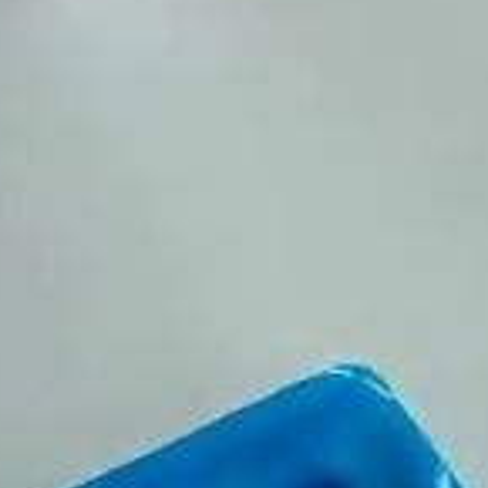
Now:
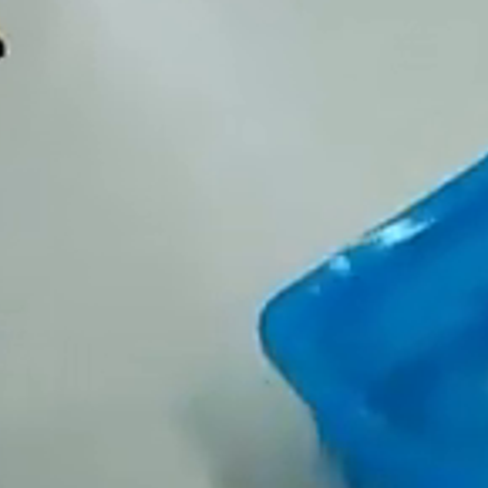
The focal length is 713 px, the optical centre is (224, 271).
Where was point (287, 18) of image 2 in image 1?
[150, 115]
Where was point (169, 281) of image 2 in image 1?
out of view
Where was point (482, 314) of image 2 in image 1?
out of view
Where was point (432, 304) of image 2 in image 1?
out of view
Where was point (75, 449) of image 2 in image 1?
out of view
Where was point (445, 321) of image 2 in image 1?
out of view
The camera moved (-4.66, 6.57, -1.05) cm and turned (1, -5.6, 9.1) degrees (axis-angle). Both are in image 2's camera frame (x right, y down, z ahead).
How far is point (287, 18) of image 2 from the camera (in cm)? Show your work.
Same point in image 1: (150, 115)
Lens distortion: too large to triangulate
Depth ~ 35.4 cm
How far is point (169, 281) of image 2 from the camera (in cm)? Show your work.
Same point in image 1: out of view, so can't triangulate
Depth ~ 24.9 cm
